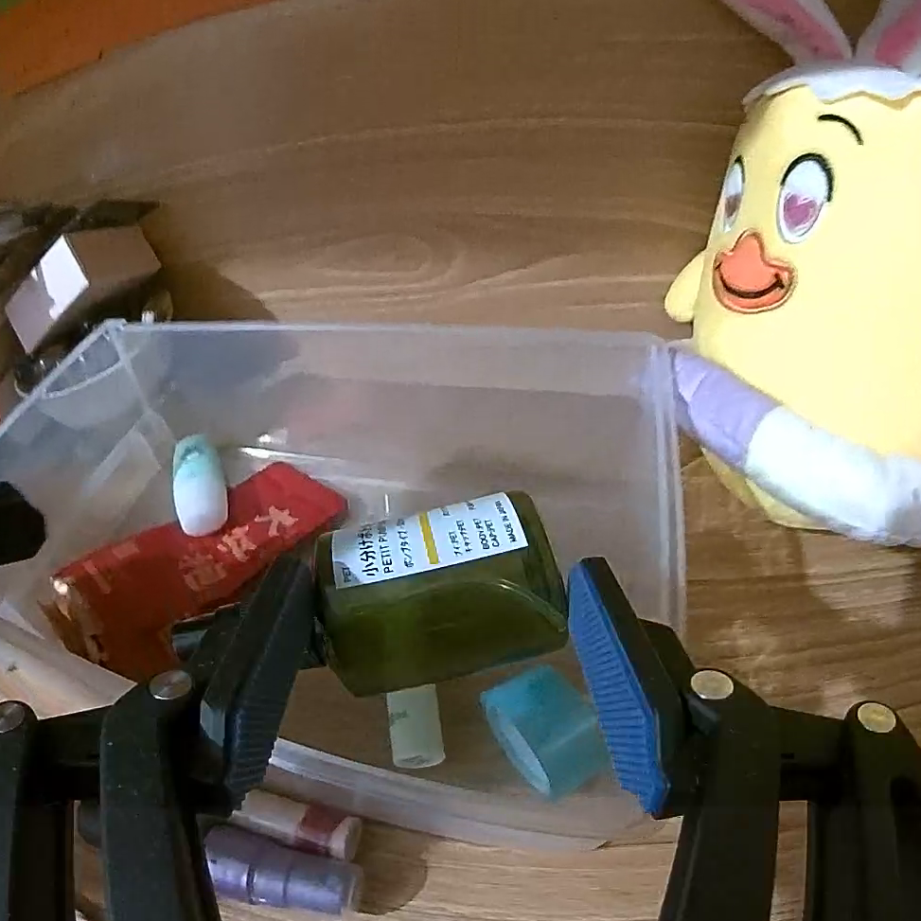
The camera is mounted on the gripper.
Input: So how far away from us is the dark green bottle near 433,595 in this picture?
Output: 11.3 cm.
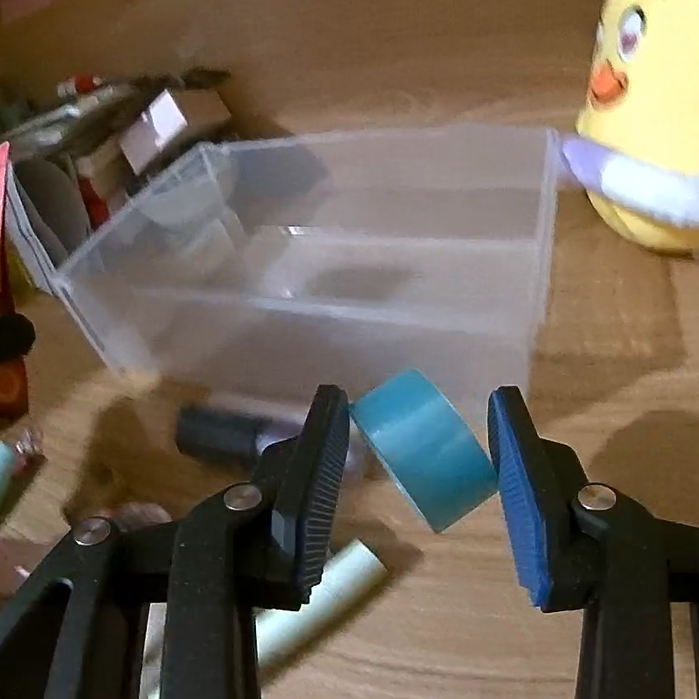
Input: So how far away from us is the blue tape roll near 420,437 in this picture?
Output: 10.3 cm.
